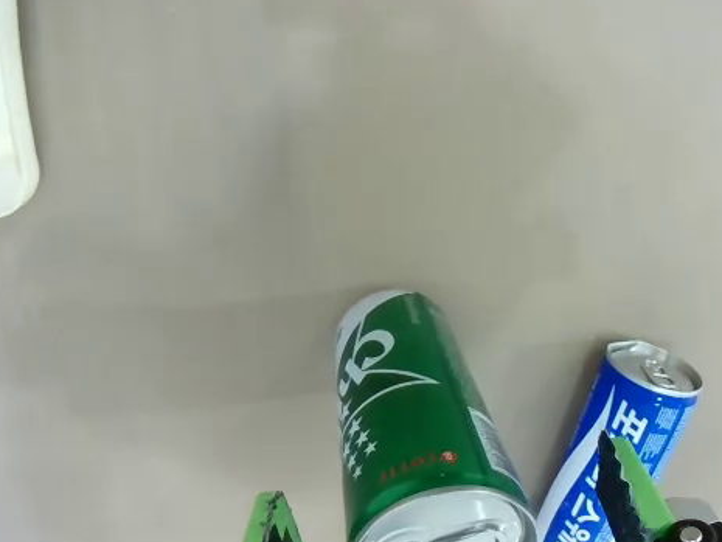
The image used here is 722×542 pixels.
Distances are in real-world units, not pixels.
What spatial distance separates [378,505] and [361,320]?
0.105 metres

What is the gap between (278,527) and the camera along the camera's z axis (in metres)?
0.121

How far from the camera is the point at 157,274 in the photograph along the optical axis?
241 millimetres

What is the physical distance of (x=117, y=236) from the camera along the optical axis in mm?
233

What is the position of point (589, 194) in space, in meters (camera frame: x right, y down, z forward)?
(0.102, -0.035, 0.237)

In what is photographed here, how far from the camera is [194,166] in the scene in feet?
0.738

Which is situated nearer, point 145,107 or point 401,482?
point 401,482

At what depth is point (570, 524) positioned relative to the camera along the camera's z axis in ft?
0.847

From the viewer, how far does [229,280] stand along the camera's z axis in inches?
9.61

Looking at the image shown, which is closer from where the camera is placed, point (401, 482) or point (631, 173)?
point (401, 482)

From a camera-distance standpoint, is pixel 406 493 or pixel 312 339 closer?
pixel 406 493

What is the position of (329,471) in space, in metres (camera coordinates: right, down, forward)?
(-0.018, 0.106, 0.287)

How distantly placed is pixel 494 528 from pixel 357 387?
2.70 inches

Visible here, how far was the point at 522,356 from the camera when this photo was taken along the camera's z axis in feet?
0.874

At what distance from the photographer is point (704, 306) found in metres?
0.262

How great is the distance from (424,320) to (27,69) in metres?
0.201

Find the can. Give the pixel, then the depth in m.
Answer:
(412, 429), 0.150 m

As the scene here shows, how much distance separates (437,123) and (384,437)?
0.428 feet
